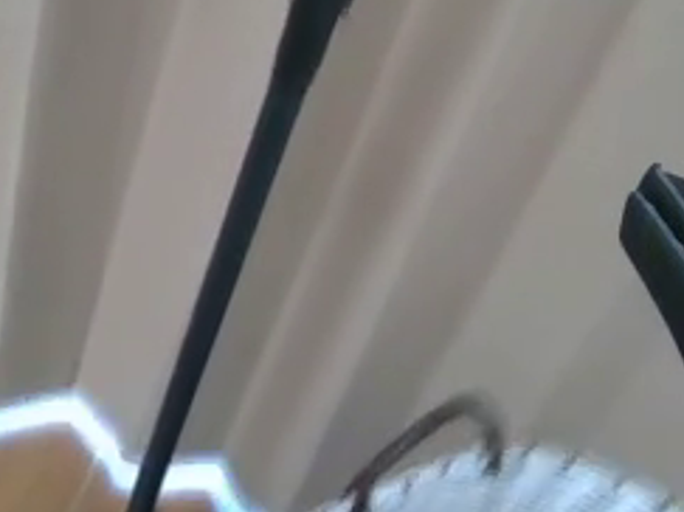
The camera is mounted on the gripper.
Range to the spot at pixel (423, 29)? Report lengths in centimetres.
78.5 centimetres
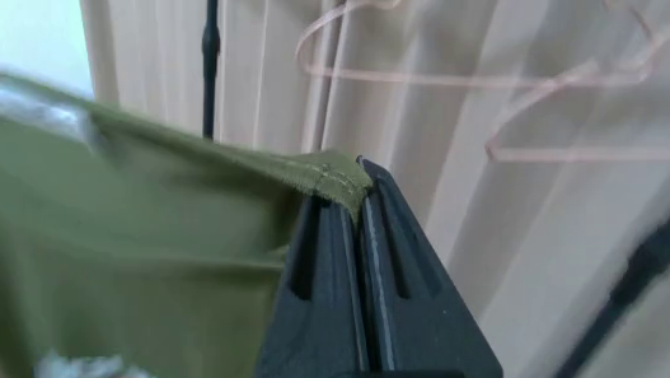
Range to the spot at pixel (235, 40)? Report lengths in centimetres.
98.2 centimetres
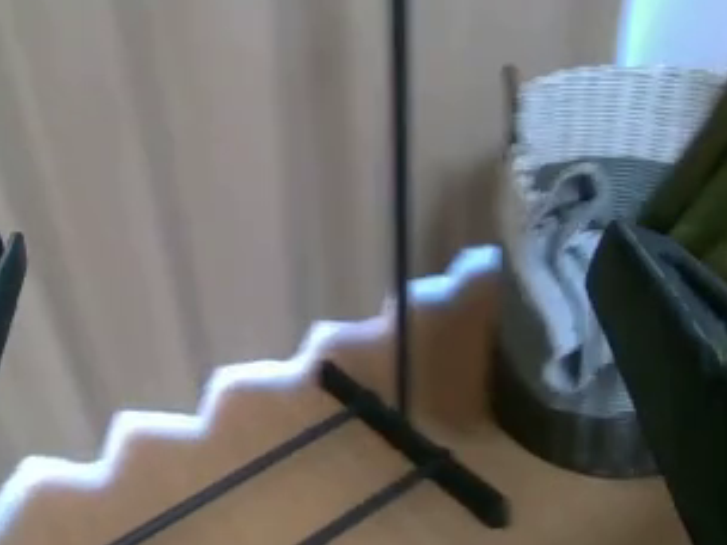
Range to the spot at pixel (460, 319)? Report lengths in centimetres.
144.0 centimetres
